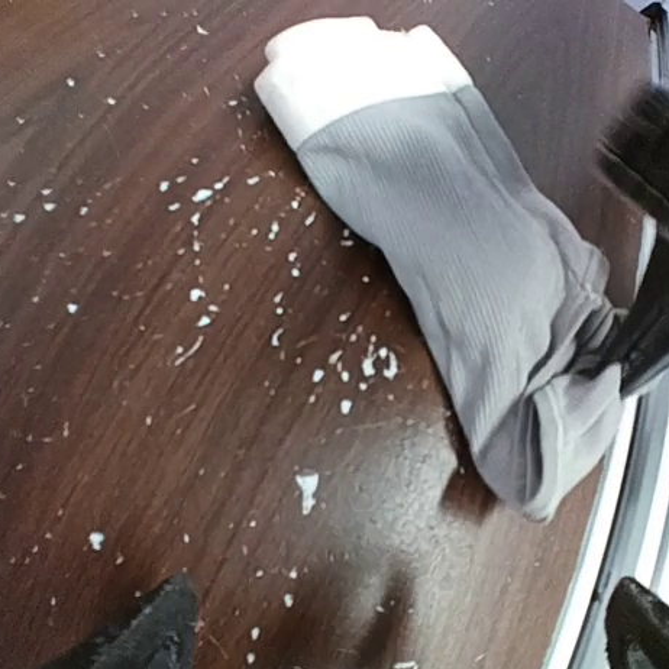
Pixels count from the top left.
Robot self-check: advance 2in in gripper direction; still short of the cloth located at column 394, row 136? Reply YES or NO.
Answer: YES
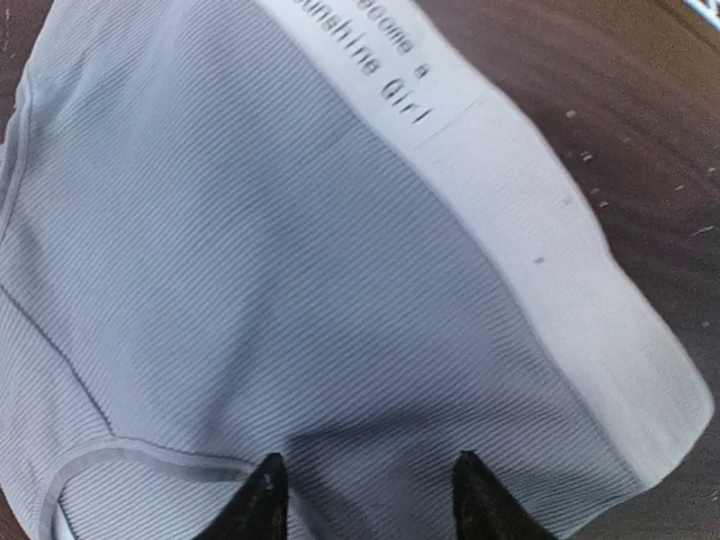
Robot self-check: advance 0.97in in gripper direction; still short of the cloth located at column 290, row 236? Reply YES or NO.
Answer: YES
